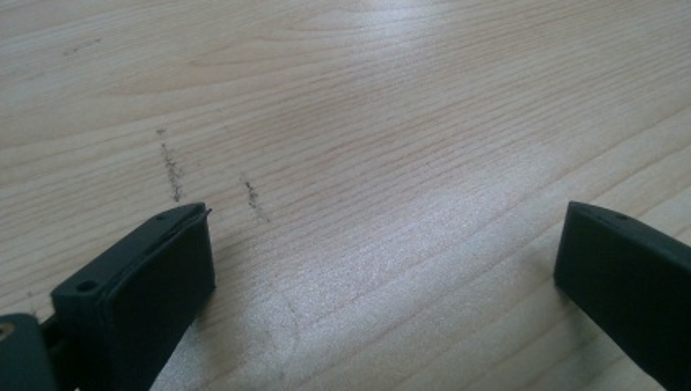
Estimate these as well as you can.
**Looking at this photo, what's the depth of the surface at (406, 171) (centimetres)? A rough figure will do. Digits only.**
11

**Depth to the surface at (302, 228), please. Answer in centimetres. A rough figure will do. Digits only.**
10

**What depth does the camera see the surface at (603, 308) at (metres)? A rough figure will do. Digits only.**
0.07

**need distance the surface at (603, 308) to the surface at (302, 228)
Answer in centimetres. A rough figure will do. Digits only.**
7

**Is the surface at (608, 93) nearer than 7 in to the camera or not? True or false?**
true

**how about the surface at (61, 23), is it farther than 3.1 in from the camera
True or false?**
true

